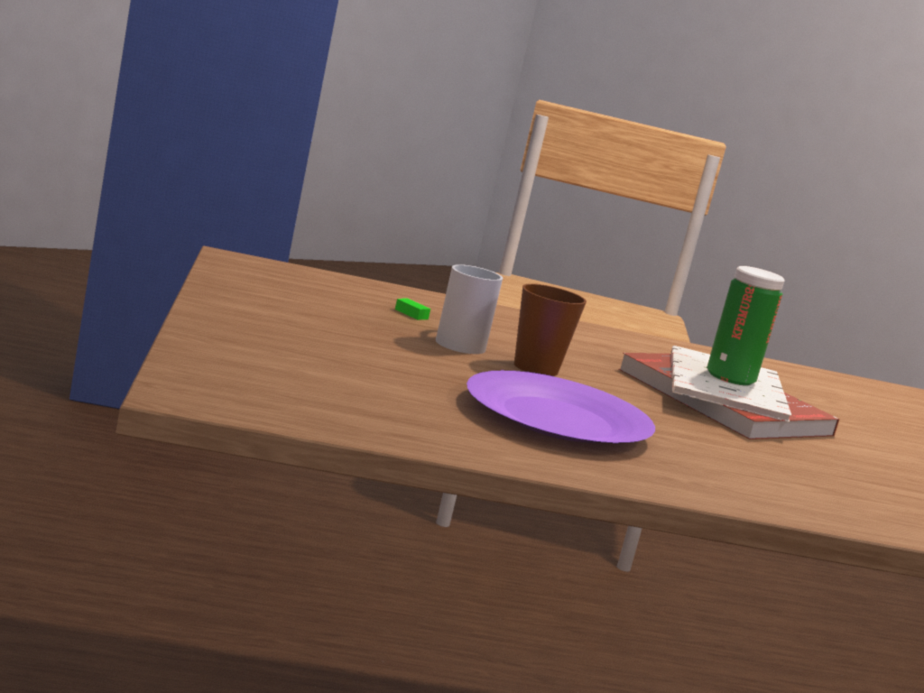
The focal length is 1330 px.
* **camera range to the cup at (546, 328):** 5.5 feet
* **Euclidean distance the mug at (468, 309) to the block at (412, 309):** 0.5 feet
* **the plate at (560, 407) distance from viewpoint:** 5.2 feet
